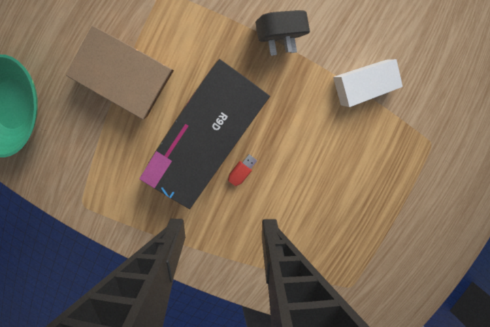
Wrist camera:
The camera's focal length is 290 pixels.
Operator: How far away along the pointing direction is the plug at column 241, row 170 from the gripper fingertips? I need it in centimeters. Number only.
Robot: 16.4
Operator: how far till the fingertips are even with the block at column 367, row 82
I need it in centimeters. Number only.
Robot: 18.2
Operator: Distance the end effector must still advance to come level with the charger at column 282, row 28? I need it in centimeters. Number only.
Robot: 14.3
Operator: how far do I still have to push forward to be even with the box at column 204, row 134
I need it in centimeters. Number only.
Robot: 12.7
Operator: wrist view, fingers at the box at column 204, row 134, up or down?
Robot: up
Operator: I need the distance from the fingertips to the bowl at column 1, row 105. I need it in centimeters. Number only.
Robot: 30.2
